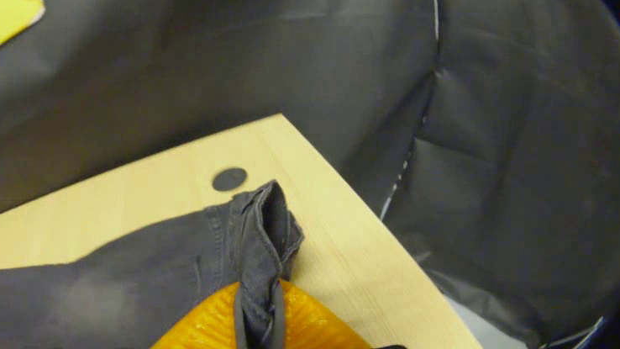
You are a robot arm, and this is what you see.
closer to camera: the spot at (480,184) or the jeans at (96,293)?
Looks like the jeans at (96,293).
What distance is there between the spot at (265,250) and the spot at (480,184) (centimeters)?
My estimate is 74.0 cm.
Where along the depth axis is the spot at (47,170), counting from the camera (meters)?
The camera is 0.350 m from the spot at (47,170).
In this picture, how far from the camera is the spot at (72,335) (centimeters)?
Looks like 13.2 cm.
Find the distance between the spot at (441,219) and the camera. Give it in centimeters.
The spot at (441,219) sits about 81.0 cm away.
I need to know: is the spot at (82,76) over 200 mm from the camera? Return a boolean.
True
